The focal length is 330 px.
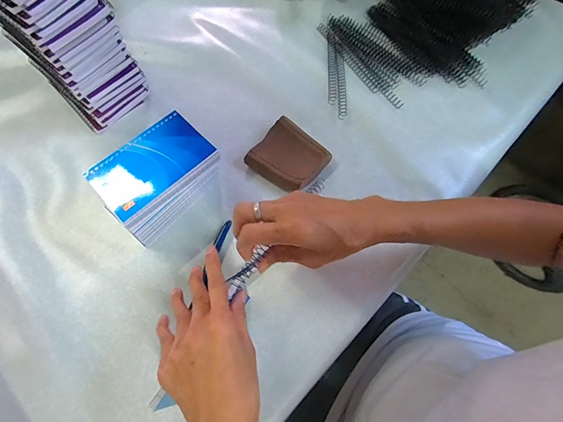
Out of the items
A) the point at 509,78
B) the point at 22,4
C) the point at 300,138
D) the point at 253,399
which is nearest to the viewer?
the point at 253,399

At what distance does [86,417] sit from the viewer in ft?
1.056

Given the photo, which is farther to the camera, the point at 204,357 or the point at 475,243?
the point at 475,243

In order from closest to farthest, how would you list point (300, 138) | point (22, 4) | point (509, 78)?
point (22, 4) < point (300, 138) < point (509, 78)

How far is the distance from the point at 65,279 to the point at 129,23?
0.423 meters

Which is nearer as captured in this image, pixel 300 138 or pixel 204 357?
pixel 204 357

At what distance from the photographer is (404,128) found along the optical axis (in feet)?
1.581

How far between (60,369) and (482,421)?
396 mm

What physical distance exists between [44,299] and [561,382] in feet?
1.578

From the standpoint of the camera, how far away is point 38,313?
35.9cm

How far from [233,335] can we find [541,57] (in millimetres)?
649

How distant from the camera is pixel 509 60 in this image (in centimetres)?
55.3

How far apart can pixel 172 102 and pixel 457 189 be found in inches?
16.44

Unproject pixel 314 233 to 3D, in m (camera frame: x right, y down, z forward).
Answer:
(0.027, 0.019, 0.285)

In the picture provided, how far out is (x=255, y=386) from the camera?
0.853 ft

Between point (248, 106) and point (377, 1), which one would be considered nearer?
point (248, 106)

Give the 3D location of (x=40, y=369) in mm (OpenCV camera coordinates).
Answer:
(-259, 170, 336)

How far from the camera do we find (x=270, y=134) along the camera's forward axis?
0.453 meters

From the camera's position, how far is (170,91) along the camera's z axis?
0.486 meters

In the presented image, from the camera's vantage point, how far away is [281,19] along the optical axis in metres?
0.561

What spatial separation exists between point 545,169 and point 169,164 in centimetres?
166.8

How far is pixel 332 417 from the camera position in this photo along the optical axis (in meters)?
0.466

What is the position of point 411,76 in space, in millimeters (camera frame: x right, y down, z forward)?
(194, -205, 522)
